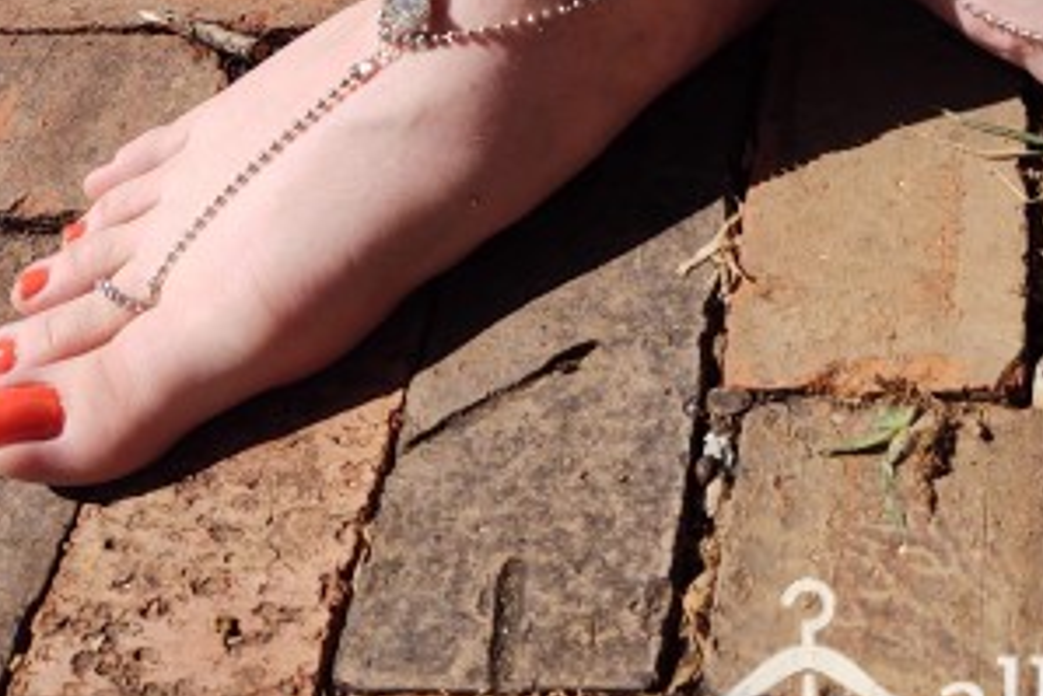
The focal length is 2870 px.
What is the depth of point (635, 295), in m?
0.623
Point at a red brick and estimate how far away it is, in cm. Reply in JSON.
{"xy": [554, 431], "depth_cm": 59.6}
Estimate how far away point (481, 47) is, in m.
0.617
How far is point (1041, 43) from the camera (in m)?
0.636
